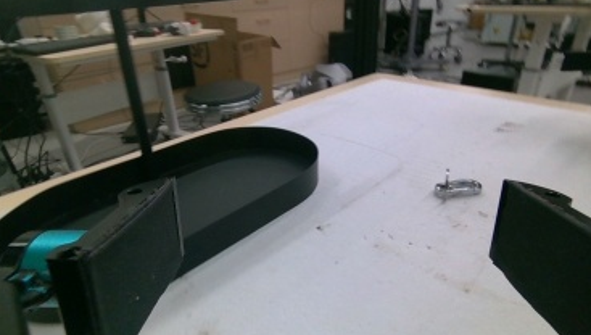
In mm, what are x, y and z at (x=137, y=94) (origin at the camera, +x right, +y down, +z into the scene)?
(-144, -67, 321)

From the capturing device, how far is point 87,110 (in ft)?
5.684

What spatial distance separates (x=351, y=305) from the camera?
0.219 metres

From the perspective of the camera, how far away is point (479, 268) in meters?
0.244

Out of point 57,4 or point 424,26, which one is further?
point 424,26

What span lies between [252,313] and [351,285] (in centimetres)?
6.9

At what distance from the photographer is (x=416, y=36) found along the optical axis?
4.311m

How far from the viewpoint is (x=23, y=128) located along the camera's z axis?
7.016ft

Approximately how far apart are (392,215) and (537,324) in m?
0.132

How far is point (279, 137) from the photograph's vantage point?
42.4 cm

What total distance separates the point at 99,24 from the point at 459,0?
4162 millimetres

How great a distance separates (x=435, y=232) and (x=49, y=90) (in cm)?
172.9

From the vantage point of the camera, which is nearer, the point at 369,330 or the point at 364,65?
the point at 369,330

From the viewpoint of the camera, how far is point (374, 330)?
201mm

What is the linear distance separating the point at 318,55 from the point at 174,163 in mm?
3358

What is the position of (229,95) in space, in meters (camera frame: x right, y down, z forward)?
(-0.257, -0.279, 1.370)

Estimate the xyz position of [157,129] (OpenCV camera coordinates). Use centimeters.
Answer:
(-87.8, -23.9, 222.4)

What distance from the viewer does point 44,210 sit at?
0.300 m

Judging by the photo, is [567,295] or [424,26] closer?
[567,295]

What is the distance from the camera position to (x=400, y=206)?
31.8cm

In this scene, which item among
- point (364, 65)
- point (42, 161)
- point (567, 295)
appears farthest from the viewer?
point (42, 161)

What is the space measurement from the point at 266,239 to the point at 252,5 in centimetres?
299.7

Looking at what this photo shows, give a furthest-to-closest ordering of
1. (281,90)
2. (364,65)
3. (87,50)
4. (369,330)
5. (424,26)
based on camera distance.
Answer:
(424,26) → (281,90) → (364,65) → (87,50) → (369,330)
